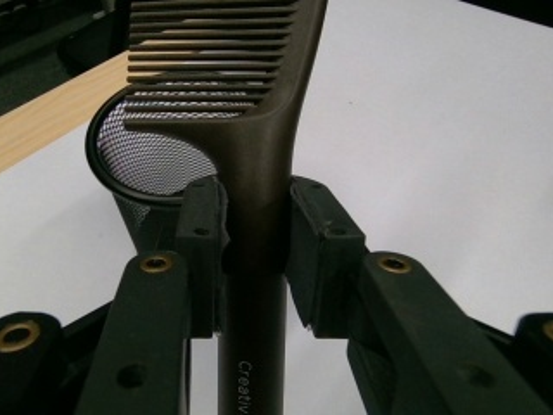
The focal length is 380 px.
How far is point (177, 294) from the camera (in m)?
0.064
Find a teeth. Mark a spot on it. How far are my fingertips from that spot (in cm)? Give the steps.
Where the fingertips would meet: pixel (261, 214), depth ≈ 11.2 cm
Teeth: pixel (208, 44), depth ≈ 9.2 cm
Ahead = object depth − fingertip depth = 9.2 − 11.2 = -2.0 cm
Right of the fingertips ≈ -1.5 cm
Down from the fingertips ≈ -4.2 cm
Distance = √(ahead² + right² + down²) = √((-2.0)² + (-1.5)² + (-4.2)²) = 4.9 cm
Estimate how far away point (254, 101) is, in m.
0.091
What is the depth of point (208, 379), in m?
0.199
